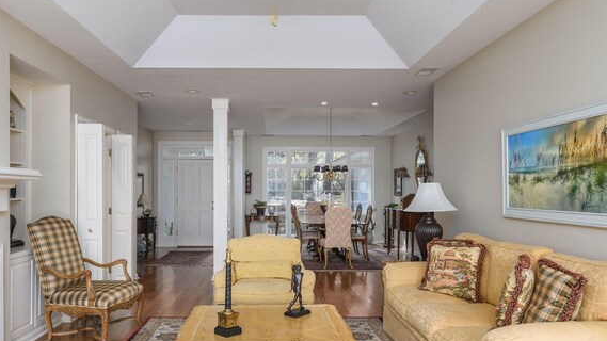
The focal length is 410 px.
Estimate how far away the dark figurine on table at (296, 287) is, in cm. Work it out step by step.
Endpoints: (300, 265), (292, 318)
Physical size ≈ 36.5 cm
Size in pixels = √((300 − 292)² + (318 − 265)²) = 54 px
Distance from the camera = focal length × physical size / size in pixels = 410 × 36.5 / 54 = 277.1 cm
